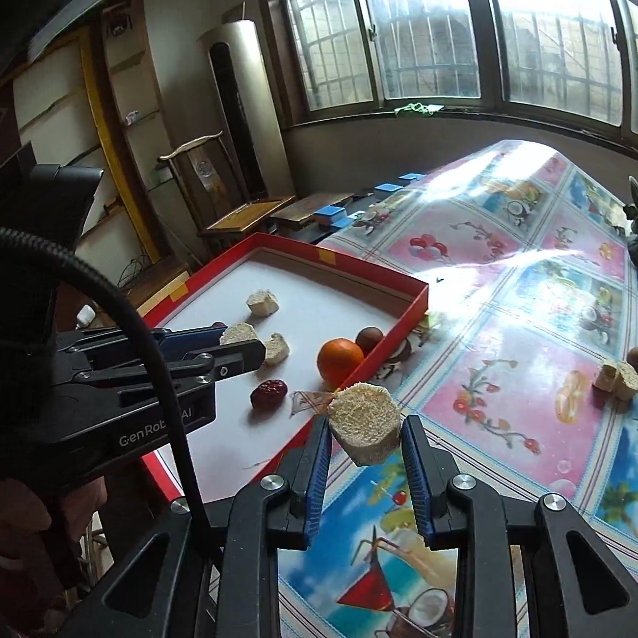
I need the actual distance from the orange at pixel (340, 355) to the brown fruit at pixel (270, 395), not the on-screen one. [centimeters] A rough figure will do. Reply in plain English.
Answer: About 6 centimetres.
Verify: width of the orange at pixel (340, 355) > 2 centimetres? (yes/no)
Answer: Yes.
